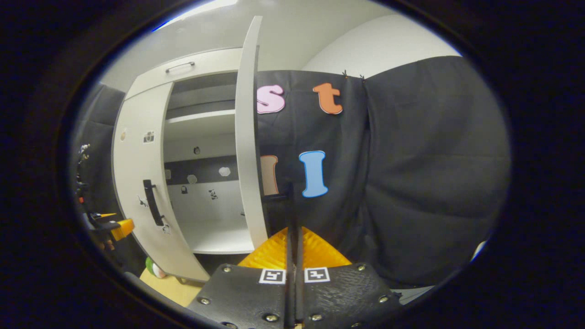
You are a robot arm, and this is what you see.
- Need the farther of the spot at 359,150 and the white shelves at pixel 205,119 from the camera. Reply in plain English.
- In this photo, of the spot at 359,150 and the white shelves at pixel 205,119, the more distant one is the spot at 359,150.
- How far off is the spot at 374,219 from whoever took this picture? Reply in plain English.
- Measured from the camera, the spot at 374,219 is 921 millimetres away.
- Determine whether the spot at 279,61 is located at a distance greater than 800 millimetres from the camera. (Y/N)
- Y.
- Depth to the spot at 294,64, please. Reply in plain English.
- The spot at 294,64 is at a depth of 1816 millimetres.
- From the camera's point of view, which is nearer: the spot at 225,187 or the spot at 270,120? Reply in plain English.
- Looking at the spot at 225,187 and the spot at 270,120, the camera sits closer to the spot at 225,187.
